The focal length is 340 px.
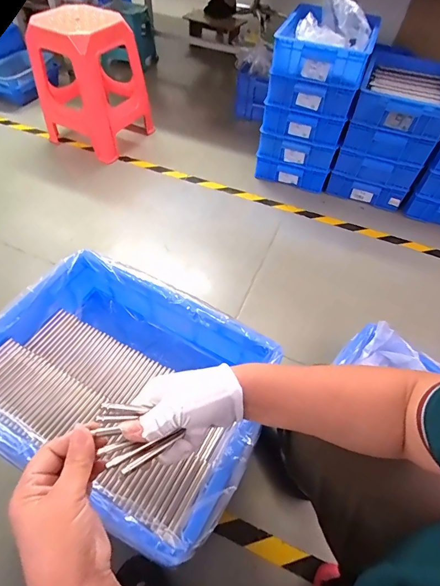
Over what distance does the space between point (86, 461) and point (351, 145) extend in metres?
1.260

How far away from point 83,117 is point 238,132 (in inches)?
28.49

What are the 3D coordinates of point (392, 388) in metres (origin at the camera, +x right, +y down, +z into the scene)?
(0.184, 0.101, 0.369)

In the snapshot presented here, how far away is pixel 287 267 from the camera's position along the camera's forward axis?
1.365 m

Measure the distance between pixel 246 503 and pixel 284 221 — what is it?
0.931 meters

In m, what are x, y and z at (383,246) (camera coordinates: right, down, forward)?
(0.599, -0.172, 1.253)

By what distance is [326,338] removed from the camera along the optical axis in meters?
1.400

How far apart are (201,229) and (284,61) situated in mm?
650

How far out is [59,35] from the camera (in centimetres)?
107.5

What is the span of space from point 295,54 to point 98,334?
3.209ft

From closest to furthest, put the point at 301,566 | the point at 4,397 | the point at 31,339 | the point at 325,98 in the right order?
the point at 4,397, the point at 31,339, the point at 301,566, the point at 325,98

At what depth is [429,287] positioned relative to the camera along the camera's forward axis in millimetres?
1224

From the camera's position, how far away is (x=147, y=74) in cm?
205.6

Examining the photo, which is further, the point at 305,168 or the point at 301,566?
the point at 305,168

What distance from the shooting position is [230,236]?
1.391 meters

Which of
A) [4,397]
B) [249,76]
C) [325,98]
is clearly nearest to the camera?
[4,397]

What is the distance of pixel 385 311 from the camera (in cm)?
129.6

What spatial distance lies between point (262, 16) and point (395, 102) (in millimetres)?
1433

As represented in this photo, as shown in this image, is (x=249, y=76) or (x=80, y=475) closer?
(x=80, y=475)

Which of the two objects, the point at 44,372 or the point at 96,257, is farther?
the point at 96,257

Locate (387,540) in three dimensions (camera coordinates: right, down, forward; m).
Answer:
(0.171, 0.253, 0.359)

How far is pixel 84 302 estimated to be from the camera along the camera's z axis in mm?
664

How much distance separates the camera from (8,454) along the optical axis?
0.414 m
